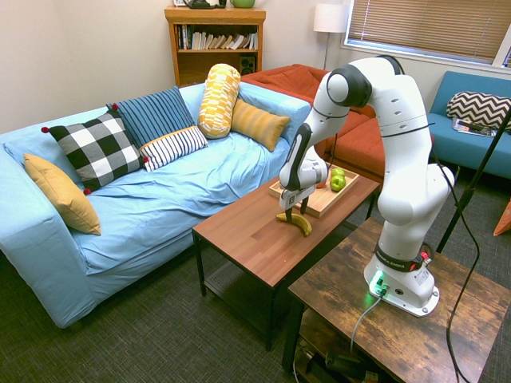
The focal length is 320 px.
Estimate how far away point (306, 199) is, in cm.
134.7
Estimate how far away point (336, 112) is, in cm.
93.2
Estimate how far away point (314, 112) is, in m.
0.974
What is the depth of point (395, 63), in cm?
82.9
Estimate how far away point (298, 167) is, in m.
1.048
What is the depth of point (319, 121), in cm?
96.2
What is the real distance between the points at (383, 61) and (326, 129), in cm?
24.0
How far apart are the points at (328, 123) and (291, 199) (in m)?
0.384
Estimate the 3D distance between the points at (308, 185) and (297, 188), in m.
0.049
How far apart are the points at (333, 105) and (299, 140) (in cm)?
15.4
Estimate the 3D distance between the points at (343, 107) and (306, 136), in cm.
13.8
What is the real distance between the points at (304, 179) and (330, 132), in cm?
18.9
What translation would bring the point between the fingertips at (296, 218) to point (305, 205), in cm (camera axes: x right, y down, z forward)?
3.7, -5.6, -0.8
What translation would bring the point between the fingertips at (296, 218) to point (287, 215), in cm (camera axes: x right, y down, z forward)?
-4.3, -1.4, -5.0
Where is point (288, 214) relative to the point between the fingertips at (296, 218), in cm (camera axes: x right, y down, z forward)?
-4.1, -2.2, -6.1
